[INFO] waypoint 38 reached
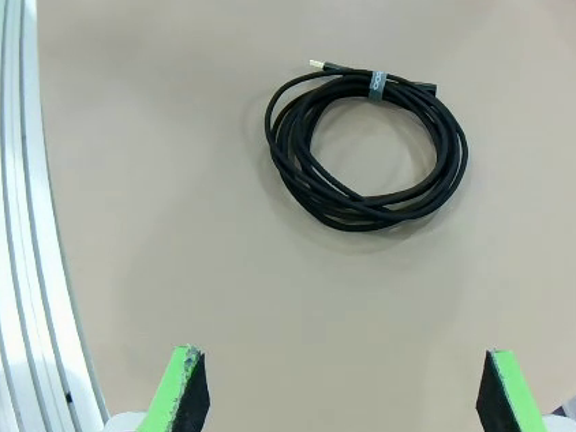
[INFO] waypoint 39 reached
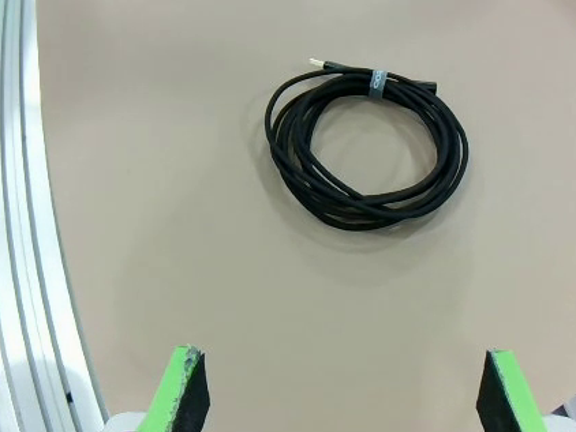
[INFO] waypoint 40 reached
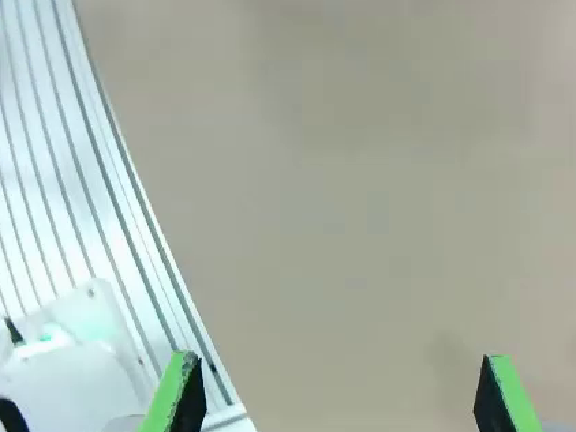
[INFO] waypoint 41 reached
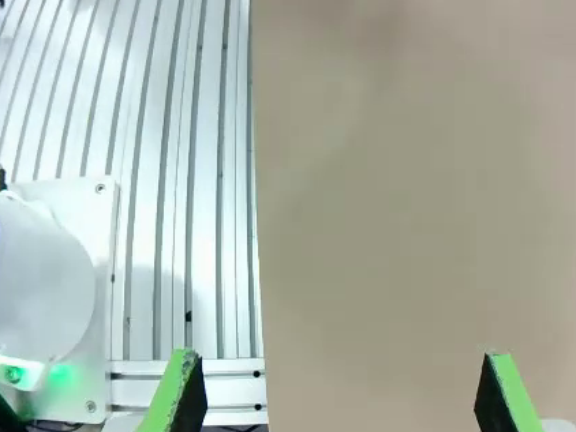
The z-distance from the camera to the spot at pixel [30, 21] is 58.8 cm.
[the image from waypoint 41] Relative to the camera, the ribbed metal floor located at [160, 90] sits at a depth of 53.4 cm.
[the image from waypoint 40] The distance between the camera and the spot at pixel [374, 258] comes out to 30.7 cm.
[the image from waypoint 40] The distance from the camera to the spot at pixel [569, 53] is 28.5 cm.
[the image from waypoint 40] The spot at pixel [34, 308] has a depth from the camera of 53.6 cm.
